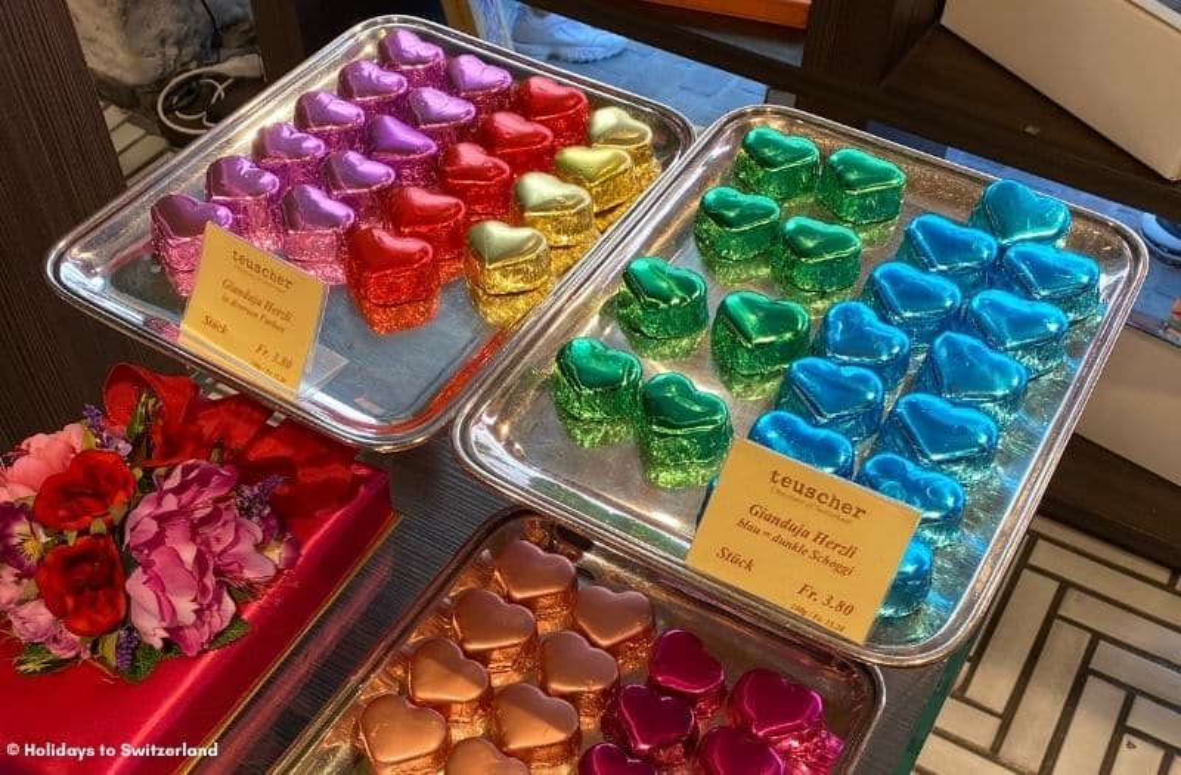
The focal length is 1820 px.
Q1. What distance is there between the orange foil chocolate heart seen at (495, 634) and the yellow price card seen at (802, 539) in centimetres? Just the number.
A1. 15.3

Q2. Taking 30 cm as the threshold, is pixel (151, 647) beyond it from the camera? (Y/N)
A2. Y

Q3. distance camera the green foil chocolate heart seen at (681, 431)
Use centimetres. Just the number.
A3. 60.8

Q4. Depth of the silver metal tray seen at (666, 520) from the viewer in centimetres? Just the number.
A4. 60.2

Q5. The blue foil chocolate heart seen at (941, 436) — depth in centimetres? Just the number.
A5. 59.9

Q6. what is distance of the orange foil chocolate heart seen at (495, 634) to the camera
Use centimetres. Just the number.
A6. 64.9

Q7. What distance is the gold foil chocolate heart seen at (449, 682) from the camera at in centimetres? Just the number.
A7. 63.5

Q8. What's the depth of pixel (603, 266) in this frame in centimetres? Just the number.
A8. 67.6

